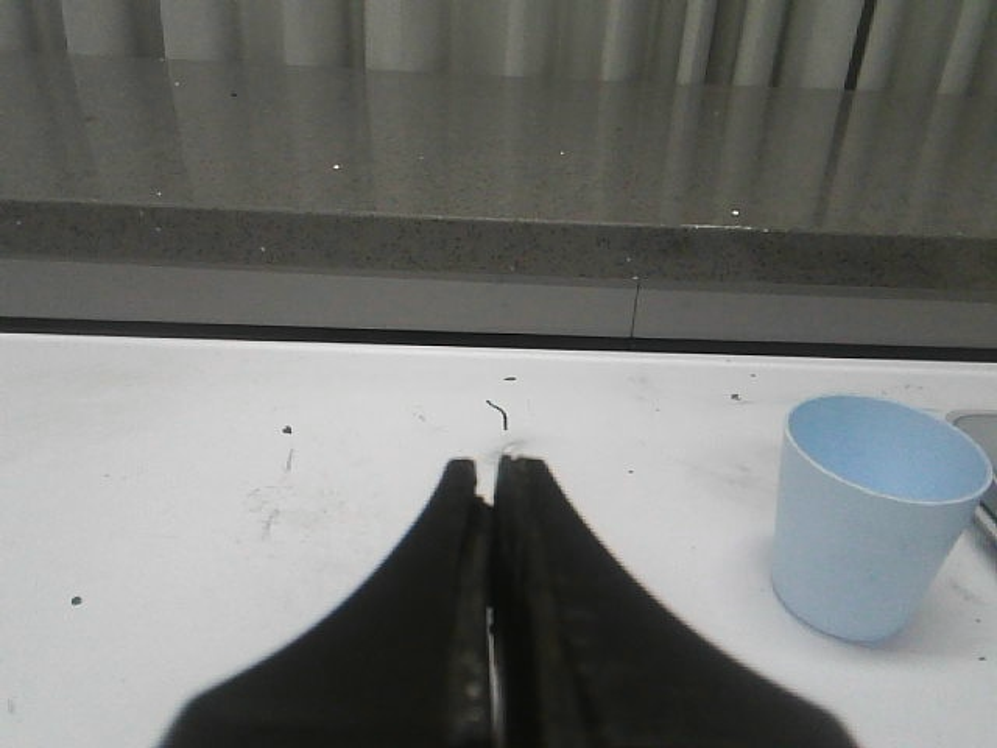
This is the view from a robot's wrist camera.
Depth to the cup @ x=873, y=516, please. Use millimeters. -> 287 millimeters.
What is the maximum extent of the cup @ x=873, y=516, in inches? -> 4.1 inches.
